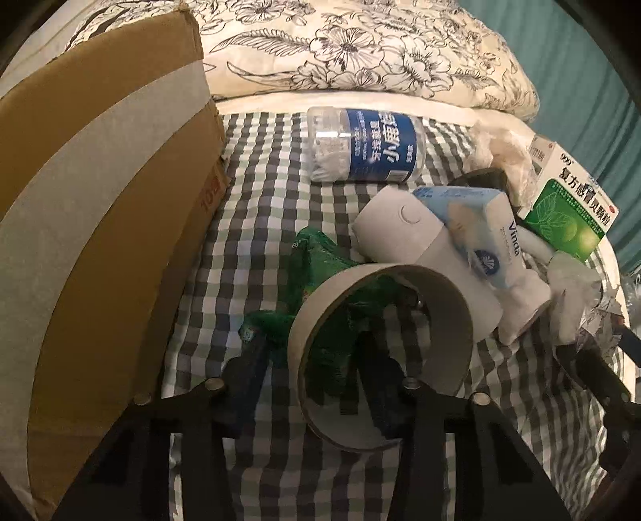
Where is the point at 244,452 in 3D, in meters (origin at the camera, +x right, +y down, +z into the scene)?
(-0.034, 0.092, 0.101)

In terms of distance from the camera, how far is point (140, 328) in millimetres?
88

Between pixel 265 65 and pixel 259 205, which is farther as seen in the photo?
pixel 265 65

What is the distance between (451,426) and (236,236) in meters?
0.16

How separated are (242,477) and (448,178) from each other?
0.28 m

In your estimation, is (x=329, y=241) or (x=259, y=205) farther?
(x=259, y=205)

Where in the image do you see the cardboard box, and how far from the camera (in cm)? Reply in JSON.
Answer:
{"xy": [100, 221], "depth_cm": 6.0}

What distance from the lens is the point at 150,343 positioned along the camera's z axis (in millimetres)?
99

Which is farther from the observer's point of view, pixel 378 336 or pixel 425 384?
pixel 378 336

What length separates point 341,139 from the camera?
152mm

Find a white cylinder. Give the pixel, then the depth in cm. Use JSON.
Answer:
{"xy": [401, 229], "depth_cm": 11.5}

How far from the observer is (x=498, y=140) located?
0.406 feet

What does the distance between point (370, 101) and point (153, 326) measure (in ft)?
1.16

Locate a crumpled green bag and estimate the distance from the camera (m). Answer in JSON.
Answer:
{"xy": [321, 261], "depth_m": 0.122}

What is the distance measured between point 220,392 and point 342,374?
0.06 m

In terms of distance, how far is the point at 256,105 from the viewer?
270 mm

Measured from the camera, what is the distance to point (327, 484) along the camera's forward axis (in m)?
0.09

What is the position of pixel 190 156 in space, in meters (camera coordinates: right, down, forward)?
(-0.065, -0.065, 0.112)

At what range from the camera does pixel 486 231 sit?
0.09m

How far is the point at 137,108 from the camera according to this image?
0.06 meters
